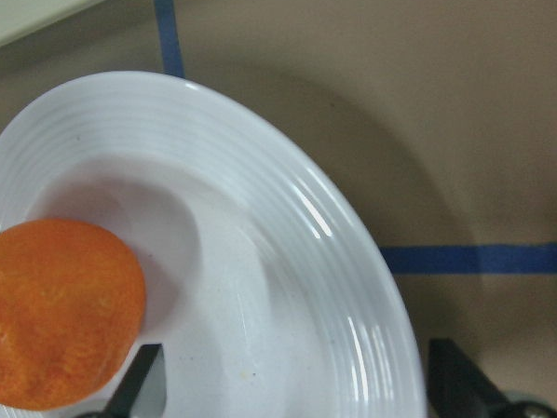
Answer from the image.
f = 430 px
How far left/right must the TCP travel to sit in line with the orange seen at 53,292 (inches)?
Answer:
3.4 in left.
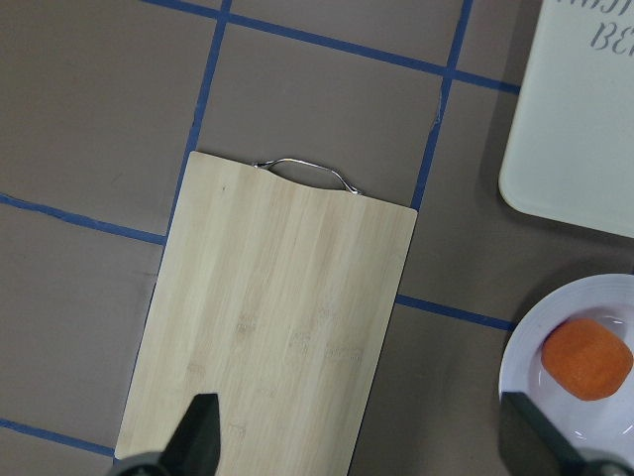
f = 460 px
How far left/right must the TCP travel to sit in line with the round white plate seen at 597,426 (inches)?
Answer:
10.9 in right.
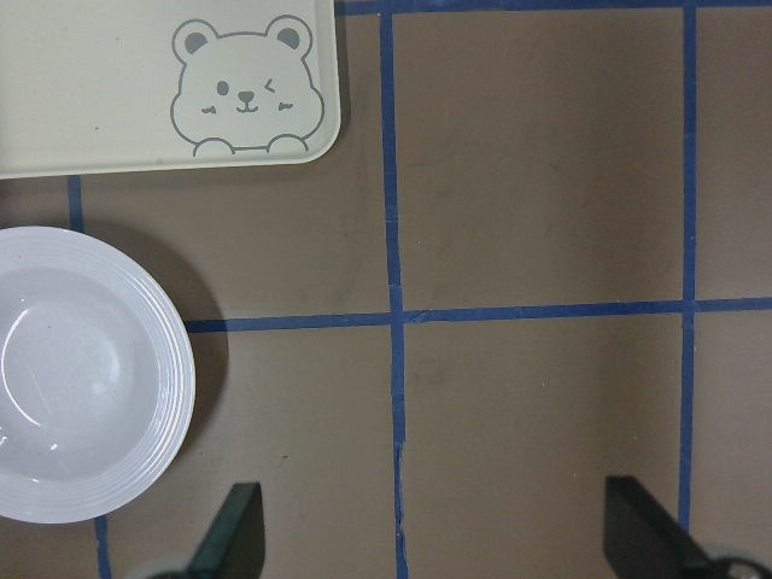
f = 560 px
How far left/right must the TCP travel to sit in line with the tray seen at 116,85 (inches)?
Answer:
8.7 in left.
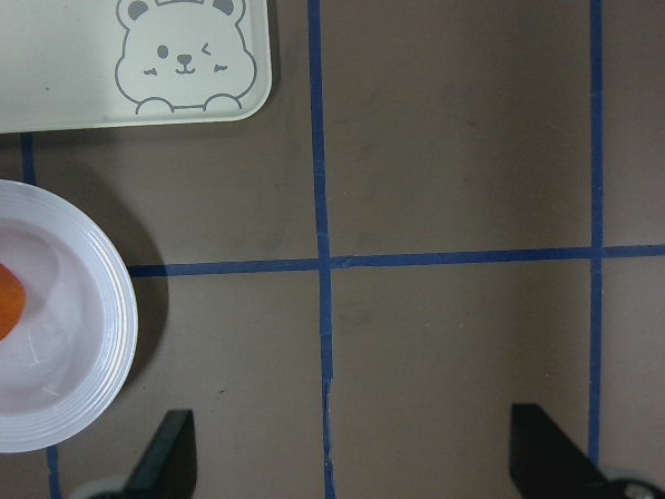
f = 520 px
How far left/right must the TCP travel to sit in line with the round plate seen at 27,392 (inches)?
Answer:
10.1 in left.
